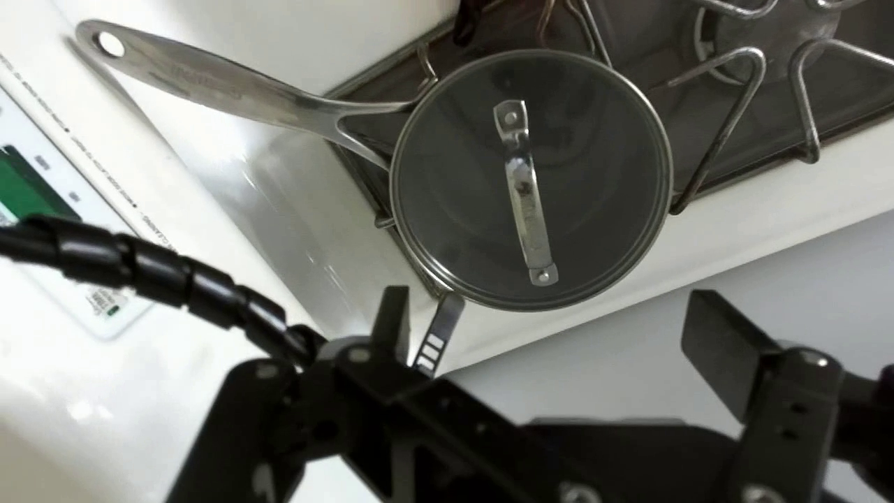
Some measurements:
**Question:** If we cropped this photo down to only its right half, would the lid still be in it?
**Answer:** yes

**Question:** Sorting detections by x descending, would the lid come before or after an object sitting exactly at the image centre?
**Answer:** before

